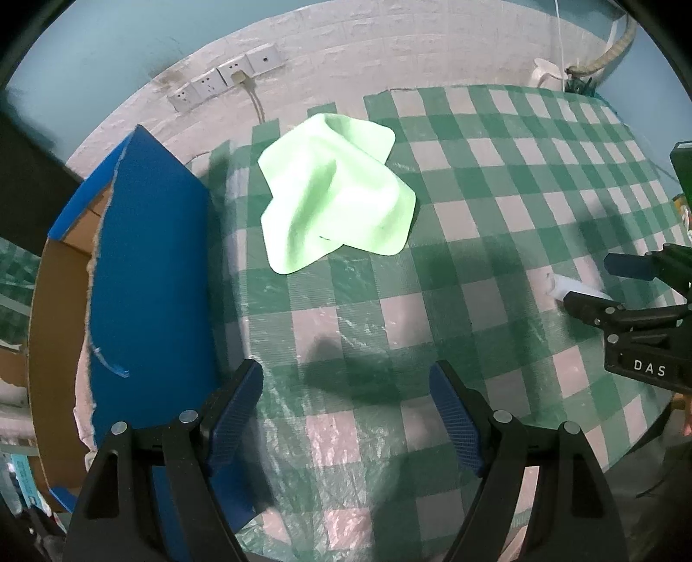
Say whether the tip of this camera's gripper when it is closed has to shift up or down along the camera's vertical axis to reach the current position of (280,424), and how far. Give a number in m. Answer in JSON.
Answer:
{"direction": "down", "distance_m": 0.049}

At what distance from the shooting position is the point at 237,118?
0.635 metres

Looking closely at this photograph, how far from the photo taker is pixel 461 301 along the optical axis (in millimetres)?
171

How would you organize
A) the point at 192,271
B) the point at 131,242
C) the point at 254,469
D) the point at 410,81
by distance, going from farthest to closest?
the point at 410,81, the point at 192,271, the point at 254,469, the point at 131,242

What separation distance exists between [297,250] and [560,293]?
0.206 m

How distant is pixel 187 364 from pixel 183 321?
1.15 inches

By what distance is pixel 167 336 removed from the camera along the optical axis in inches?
5.23

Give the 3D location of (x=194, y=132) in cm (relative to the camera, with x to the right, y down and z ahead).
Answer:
(-47.0, -49.7, 62.4)

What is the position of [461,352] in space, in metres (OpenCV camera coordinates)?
(0.077, 0.040, 0.160)

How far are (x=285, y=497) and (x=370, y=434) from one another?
7.3 cm

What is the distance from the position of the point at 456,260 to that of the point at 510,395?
10.4cm

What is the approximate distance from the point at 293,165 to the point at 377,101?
0.119 metres

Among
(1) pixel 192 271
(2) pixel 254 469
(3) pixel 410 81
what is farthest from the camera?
(3) pixel 410 81

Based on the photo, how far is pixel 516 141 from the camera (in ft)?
0.651

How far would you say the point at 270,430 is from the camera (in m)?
0.148

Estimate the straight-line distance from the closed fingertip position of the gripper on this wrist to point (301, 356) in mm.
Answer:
43

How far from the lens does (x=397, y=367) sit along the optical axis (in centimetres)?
16.1

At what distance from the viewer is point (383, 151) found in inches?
8.26

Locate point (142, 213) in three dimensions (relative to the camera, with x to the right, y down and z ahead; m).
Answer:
(-0.133, -0.052, 0.133)

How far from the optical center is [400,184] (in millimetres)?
173

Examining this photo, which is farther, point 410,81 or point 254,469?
point 410,81

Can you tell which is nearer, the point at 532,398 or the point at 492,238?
the point at 532,398

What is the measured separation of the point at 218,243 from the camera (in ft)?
0.663

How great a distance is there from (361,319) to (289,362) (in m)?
0.055

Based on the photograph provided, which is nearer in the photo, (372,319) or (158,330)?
(158,330)

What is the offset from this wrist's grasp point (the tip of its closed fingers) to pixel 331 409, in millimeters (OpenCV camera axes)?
(-8, 39, 23)

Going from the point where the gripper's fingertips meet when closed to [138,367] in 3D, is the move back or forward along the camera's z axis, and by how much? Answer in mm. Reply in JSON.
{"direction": "back", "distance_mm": 29}
